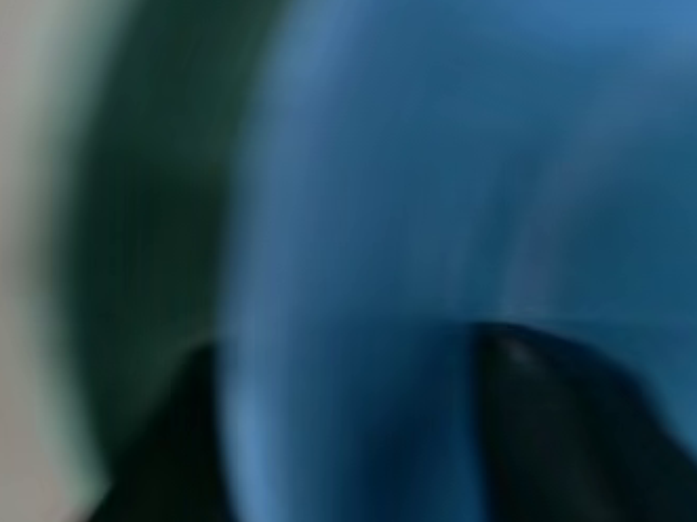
Question: How far is point (512,201) located from point (538,447)? [millimeters] A rough figure will do. Return JSON.
Answer: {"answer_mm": 39}

Question: Is point (483,497) more in the foreground than point (639,99)? Return JSON.
Answer: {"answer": true}

Question: Tell me if point (643,139) is farther away than point (232,413). Return JSON.
Answer: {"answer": true}

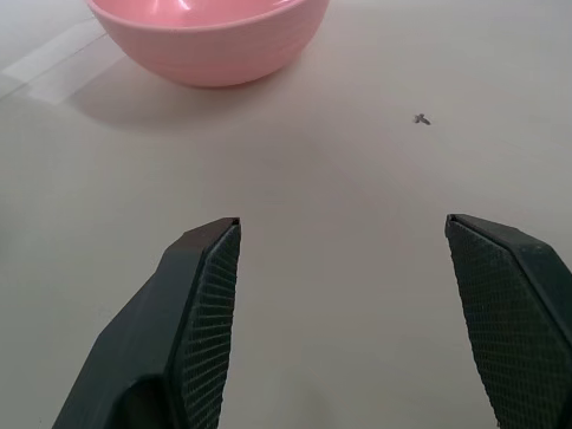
Question: How far is point (314,63) located from point (512,363)? [millimeters] A rough figure will do. Return JSON.
Answer: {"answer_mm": 241}

Question: Is point (220,70) more in the foreground than point (314,63)? Return JSON.
Answer: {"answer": true}

Question: Tell me if point (541,319) is farther away than point (50,70). Return JSON.
Answer: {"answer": false}

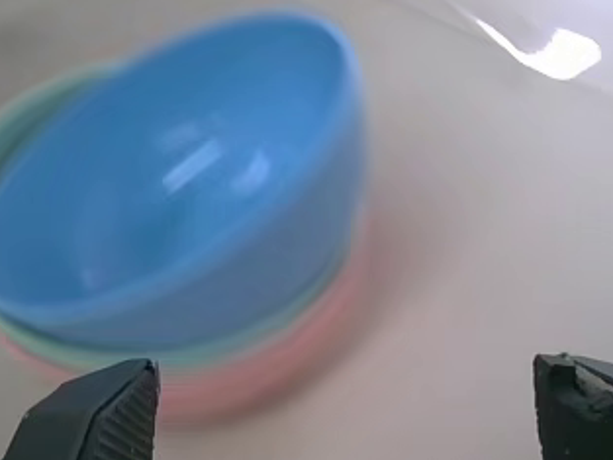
Question: How far is point (576,423) located from point (153,308)? [millimeters] A rough figure will do. Return JSON.
Answer: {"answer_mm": 147}

Question: Is point (394,359) more in the foreground than point (98,343)? Return JSON.
Answer: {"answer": false}

Question: Tell me if point (153,308) is farther away than point (510,4). Return JSON.
Answer: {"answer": false}

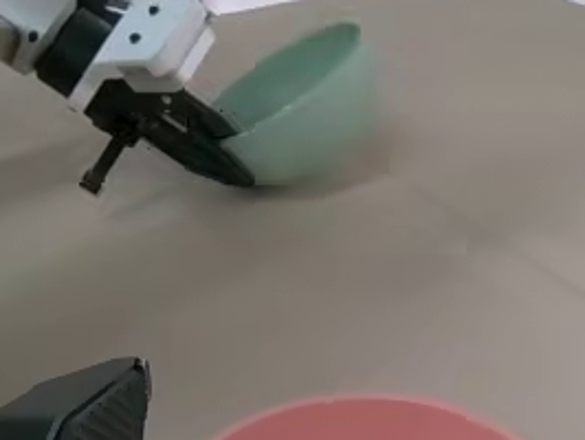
Question: How far is point (284,130) located from point (399,291)? [millimeters] A rough figure will do. Return JSON.
Answer: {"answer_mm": 122}

Question: Is point (432,390) more in the foreground than point (399,291)? Return JSON.
Answer: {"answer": true}

Question: Tell me if point (240,93) is farther away than point (495,331). Return JSON.
Answer: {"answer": true}

